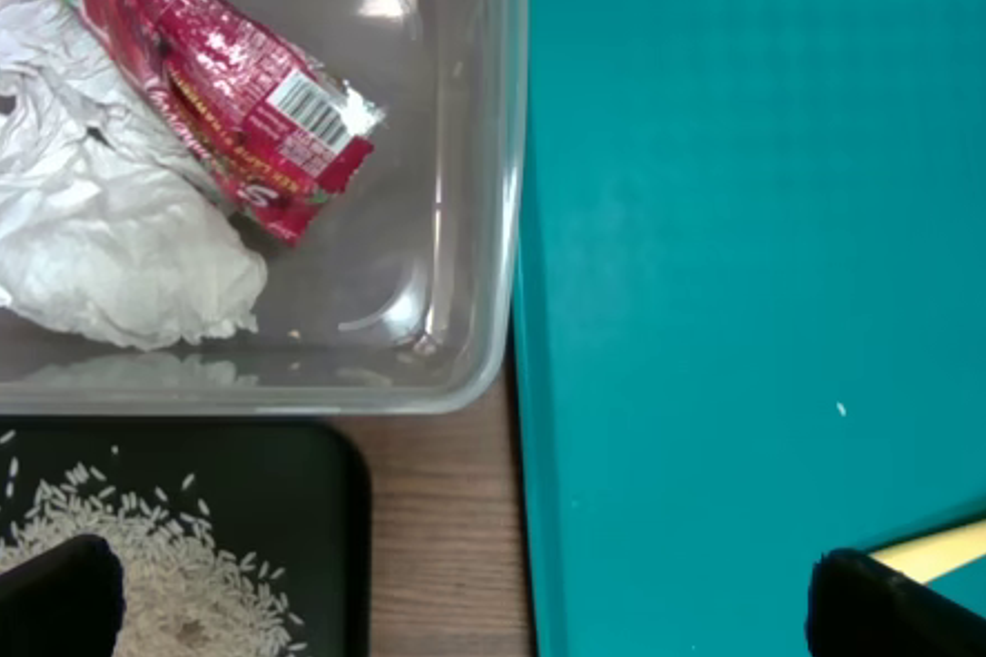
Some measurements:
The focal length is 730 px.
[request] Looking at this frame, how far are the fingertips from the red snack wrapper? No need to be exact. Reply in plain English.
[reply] roughly 208 mm
